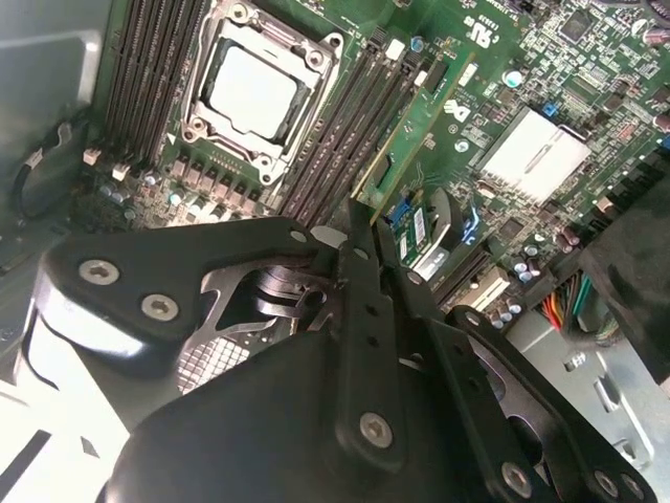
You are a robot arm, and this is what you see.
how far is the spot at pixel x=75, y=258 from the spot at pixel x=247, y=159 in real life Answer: 20.0 centimeters.
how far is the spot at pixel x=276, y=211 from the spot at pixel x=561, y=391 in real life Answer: 21.0 centimeters.
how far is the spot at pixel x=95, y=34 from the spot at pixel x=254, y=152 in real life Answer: 10.9 centimeters.
